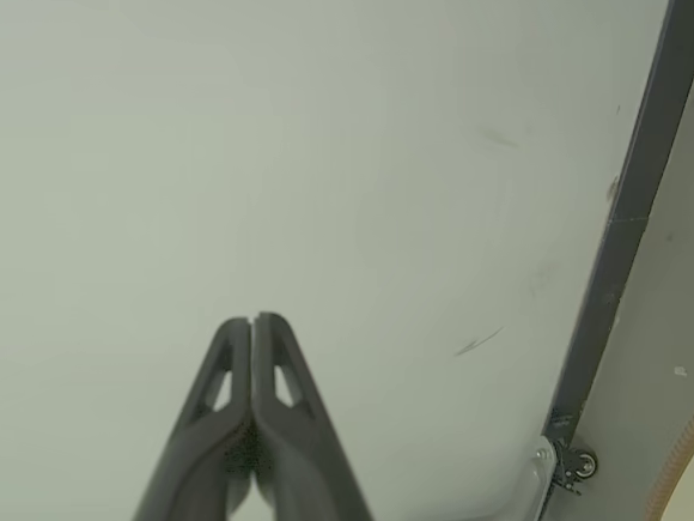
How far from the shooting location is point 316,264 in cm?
59.7

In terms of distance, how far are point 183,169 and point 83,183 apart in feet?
0.290

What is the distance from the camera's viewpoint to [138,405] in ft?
2.065

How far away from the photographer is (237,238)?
558 millimetres

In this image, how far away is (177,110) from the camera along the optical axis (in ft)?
1.577

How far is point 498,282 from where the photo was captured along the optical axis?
67.0 cm

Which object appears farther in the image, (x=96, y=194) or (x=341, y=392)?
(x=341, y=392)

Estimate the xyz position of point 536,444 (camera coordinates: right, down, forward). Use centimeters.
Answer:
(23.7, 23.4, 78.9)

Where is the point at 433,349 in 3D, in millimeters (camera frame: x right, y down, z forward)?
(96, 102, 698)

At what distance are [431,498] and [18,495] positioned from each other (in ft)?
1.840

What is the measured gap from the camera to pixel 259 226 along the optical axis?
1.828ft

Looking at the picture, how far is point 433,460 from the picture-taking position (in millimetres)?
808

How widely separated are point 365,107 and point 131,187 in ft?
0.696

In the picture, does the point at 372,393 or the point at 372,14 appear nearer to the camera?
the point at 372,14

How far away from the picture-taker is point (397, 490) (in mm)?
827

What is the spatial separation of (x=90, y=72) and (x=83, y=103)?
2.6cm

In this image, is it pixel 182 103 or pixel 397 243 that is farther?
pixel 397 243

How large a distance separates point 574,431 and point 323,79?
57.7 cm

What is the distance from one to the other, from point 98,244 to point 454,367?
43.0 centimetres

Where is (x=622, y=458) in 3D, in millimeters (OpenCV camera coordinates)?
(316, 230, 737)

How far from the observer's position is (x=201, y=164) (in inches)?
20.06
